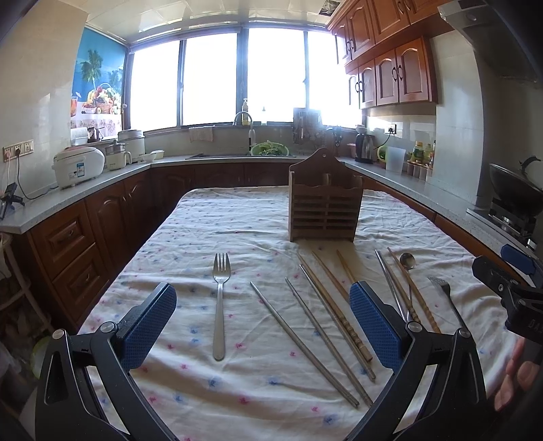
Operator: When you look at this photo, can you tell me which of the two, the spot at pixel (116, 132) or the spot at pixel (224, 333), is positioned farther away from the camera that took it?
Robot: The spot at pixel (116, 132).
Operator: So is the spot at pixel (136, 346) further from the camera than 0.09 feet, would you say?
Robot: Yes.
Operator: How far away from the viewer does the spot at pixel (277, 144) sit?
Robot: Roughly 5.4 feet from the viewpoint.
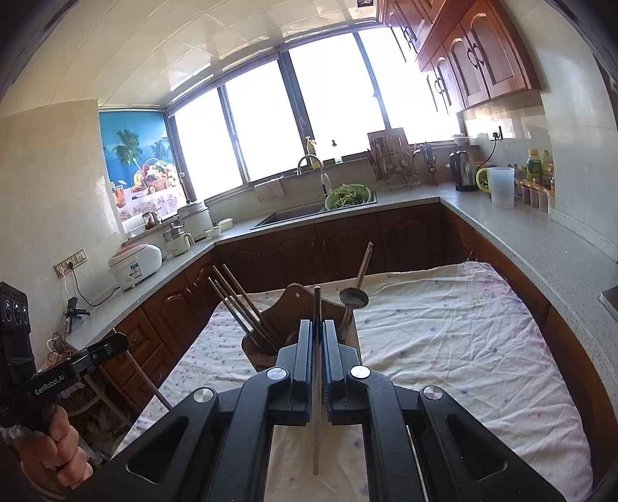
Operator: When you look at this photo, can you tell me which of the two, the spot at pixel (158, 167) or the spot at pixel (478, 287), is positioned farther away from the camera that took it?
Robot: The spot at pixel (158, 167).
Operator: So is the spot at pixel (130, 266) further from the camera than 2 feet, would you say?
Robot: Yes.
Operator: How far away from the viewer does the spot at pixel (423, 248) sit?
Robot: Roughly 4.0 feet from the viewpoint.
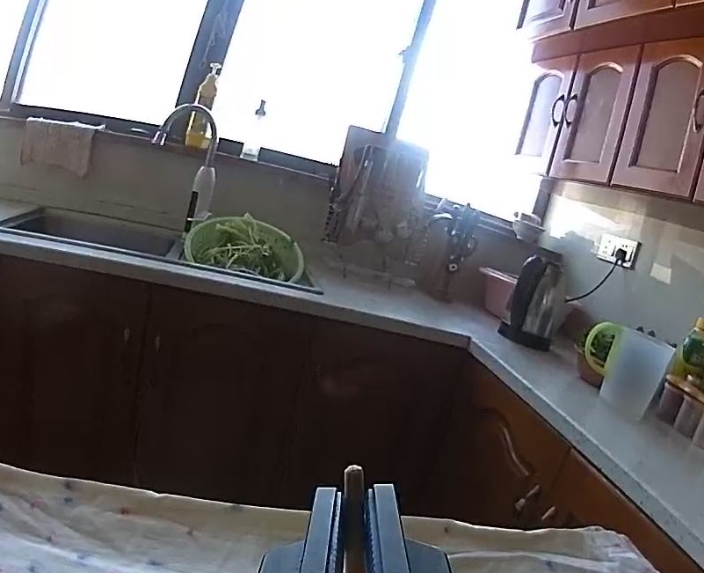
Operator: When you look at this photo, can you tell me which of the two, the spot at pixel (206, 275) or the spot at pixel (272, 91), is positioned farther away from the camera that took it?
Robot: The spot at pixel (272, 91).
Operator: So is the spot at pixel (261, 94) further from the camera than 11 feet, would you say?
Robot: No.
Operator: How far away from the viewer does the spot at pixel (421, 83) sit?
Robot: Roughly 6.0 feet from the viewpoint.
